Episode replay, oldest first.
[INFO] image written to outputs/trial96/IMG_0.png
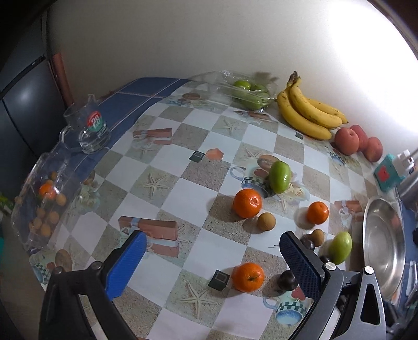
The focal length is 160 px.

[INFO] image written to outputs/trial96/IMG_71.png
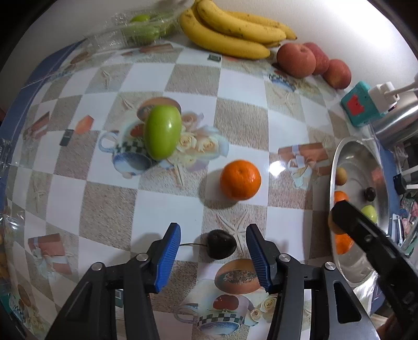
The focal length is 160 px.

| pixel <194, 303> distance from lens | 12.7 centimetres |
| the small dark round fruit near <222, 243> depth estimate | 12.8 centimetres |
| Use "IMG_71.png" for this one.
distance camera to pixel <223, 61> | 19.5 centimetres |
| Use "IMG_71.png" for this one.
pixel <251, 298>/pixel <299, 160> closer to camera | Pixel <251, 298> |
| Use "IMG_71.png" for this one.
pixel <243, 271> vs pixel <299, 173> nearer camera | Pixel <243, 271> |
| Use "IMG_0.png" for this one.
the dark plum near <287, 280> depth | 15.7 centimetres |
